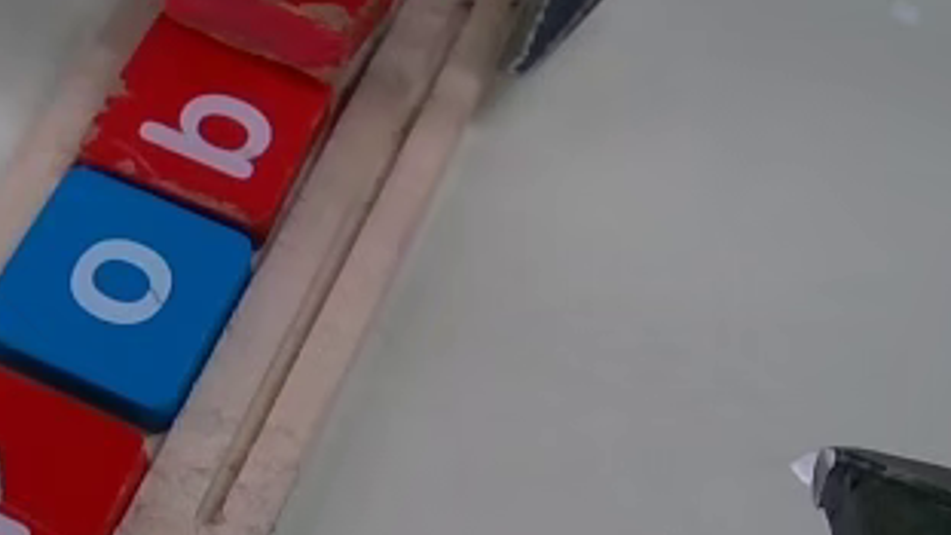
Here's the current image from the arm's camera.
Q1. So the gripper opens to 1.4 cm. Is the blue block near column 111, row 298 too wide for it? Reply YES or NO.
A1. YES

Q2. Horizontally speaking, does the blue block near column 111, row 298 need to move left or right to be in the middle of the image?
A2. right

